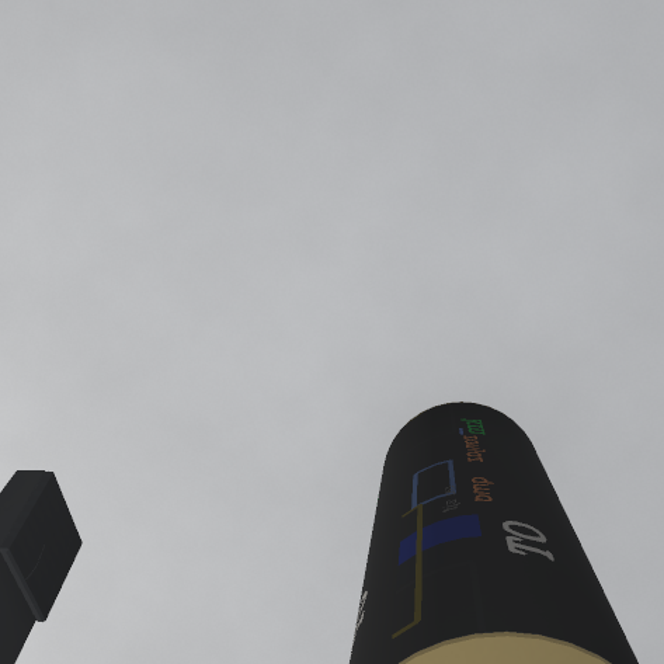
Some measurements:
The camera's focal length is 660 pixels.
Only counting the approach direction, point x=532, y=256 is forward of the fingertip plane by 0.116 m.
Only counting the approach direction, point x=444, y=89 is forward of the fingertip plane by 0.140 m.
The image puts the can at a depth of 0.118 m.
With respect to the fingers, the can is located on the right.
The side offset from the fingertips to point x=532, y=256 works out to 0.044 m to the right.
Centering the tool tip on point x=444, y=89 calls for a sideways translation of 0.015 m to the right.
